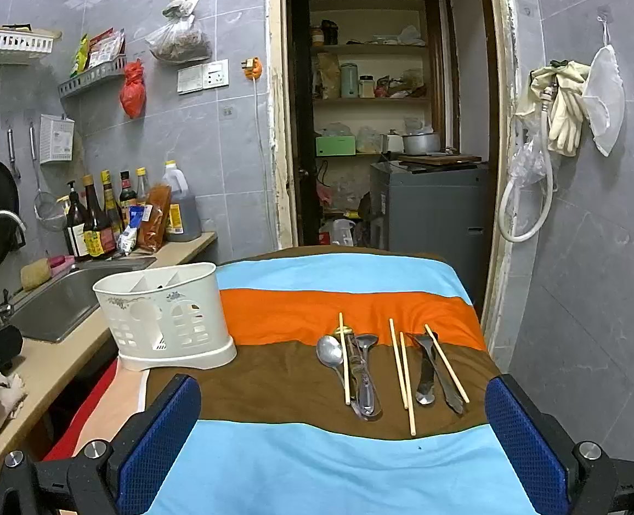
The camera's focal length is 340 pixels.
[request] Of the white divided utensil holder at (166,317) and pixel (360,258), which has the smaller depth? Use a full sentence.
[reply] Of the white divided utensil holder at (166,317) and pixel (360,258), the lower depth value goes to the white divided utensil holder at (166,317).
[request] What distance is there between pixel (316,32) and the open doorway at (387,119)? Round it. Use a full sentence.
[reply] Pixel (316,32) and the open doorway at (387,119) sit about 31in from each other.
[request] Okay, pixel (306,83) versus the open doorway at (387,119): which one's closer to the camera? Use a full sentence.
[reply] Comparing pixel (306,83) with the open doorway at (387,119), the nearer to the camera is pixel (306,83).
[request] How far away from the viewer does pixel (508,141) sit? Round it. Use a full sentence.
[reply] The distance from the camera to pixel (508,141) is 35in.
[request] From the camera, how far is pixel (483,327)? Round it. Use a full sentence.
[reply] As far as I can tell, pixel (483,327) is 45in from the camera.
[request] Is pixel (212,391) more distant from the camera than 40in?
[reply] No
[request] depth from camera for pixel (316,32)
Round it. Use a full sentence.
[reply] The range from the camera to pixel (316,32) is 74in.
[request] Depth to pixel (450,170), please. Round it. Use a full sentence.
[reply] Pixel (450,170) has a depth from the camera of 51in.
